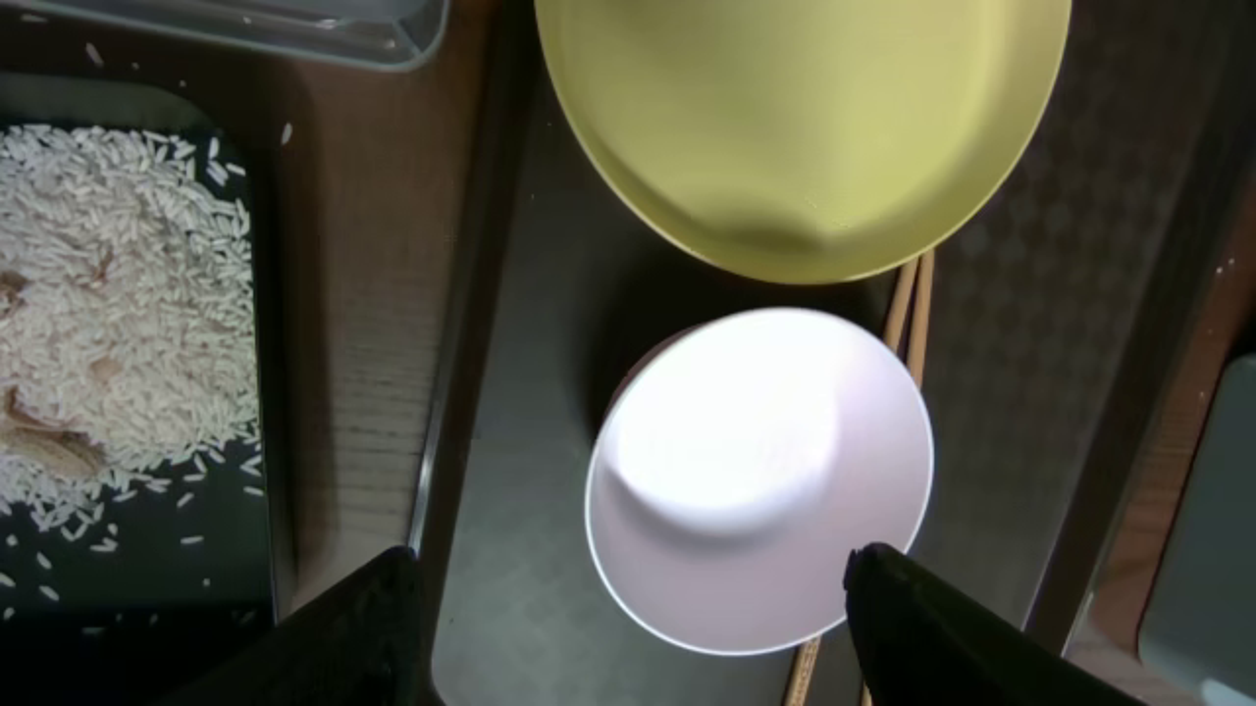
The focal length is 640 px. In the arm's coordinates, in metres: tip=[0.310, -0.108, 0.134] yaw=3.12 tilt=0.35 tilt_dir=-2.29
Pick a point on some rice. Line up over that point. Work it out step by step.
Rice: at (128, 363)
Spot straight below the gripper: (540, 372)
Error right in the picture ≈ -0.128 m
Error up in the picture ≈ 0.009 m
Picture right, in the arm's axes = (cos(yaw), sin(yaw)) = (cos(3.12), sin(3.12)) = (-1.000, 0.022)
Picture up, in the arm's axes = (-sin(yaw), cos(yaw)) = (-0.022, -1.000)
Move = error right × picture right + error up × picture up = -0.128 × (-1.000, 0.022) + 0.009 × (-0.022, -1.000) = (0.128, -0.012) m
New position = tip + move = (0.310, -0.108) + (0.128, -0.012) = (0.438, -0.120) m
Length of the move = √(0.128² + (-0.012)²) = 0.129 m
Lined up before the move (within 0.02 m)? 0.129 ≥ 0.02, so no
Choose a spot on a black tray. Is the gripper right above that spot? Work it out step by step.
Black tray: at (132, 585)
Spot straight below the gripper: (540, 372)
Error right in the picture ≈ -0.141 m
Error up in the picture ≈ -0.070 m
Picture right, in the arm's axes = (cos(yaw), sin(yaw)) = (cos(3.12), sin(3.12)) = (-1.000, 0.022)
Picture up, in the arm's axes = (-sin(yaw), cos(yaw)) = (-0.022, -1.000)
Move = error right × picture right + error up × picture up = -0.141 × (-1.000, 0.022) + (-0.070) × (-0.022, -1.000) = (0.143, 0.067) m
New position = tip + move = (0.310, -0.108) + (0.143, 0.067) = (0.453, -0.041) m
Length of the move = √(0.143² + 0.067²) = 0.158 m
Lined up (within 0.02 m)? 0.158 ≥ 0.02, so no
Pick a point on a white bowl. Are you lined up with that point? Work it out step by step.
White bowl: at (760, 467)
Spot straight below the gripper: (540, 372)
Error right in the picture ≈ 0.086 m
Error up in the picture ≈ -0.041 m
Picture right, in the arm's axes = (cos(yaw), sin(yaw)) = (cos(3.12), sin(3.12)) = (-1.000, 0.022)
Picture up, in the arm's axes = (-sin(yaw), cos(yaw)) = (-0.022, -1.000)
Move = error right × picture right + error up × picture up = 0.086 × (-1.000, 0.022) + (-0.041) × (-0.022, -1.000) = (-0.085, 0.043) m
New position = tip + move = (0.310, -0.108) + (-0.085, 0.043) = (0.225, -0.065) m
Length of the move = √((-0.085)² + 0.043²) = 0.095 m
Lined up (within 0.02 m)? 0.095 ≥ 0.02, so no
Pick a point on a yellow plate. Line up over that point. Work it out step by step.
Yellow plate: at (805, 128)
Spot straight below the gripper: (540, 372)
Error right in the picture ≈ 0.096 m
Error up in the picture ≈ 0.088 m
Picture right, in the arm's axes = (cos(yaw), sin(yaw)) = (cos(3.12), sin(3.12)) = (-1.000, 0.022)
Picture up, in the arm's axes = (-sin(yaw), cos(yaw)) = (-0.022, -1.000)
Move = error right × picture right + error up × picture up = 0.096 × (-1.000, 0.022) + 0.088 × (-0.022, -1.000) = (-0.098, -0.086) m
New position = tip + move = (0.310, -0.108) + (-0.098, -0.086) = (0.212, -0.194) m
Length of the move = √((-0.098)² + (-0.086)²) = 0.130 m
Lined up before the move (within 0.02 m)? 0.130 ≥ 0.02, so no
